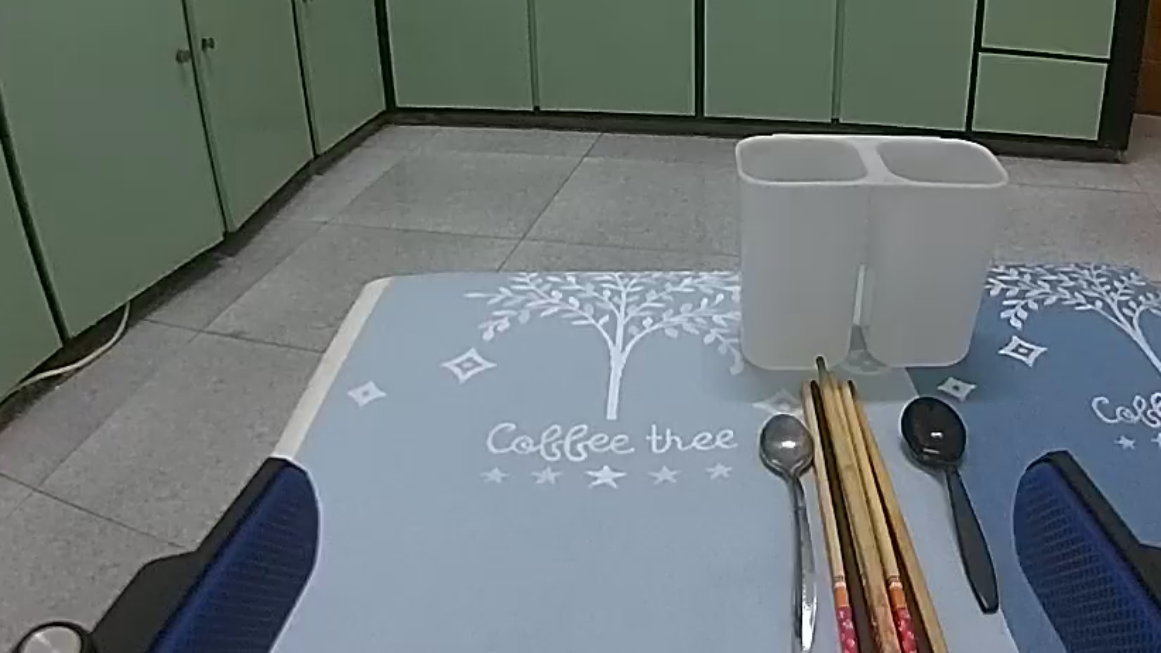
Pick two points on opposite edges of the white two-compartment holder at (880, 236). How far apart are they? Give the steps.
True size ~ 14.7 cm
Edge pixels: (740, 252), (993, 252)
Size in the image = 993 - 740 = 253 px
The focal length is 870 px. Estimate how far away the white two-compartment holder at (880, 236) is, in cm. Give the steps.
Distance = focal length * true size / size in the image = 870 * 14.7 / 253 = 50.5 cm
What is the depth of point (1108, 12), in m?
2.023
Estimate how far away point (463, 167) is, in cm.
223.3
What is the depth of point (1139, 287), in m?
0.578
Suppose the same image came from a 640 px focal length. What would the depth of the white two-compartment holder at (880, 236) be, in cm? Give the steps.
Distance = focal length * true size / size in the image = 640 * 14.7 / 253 = 37.2 cm
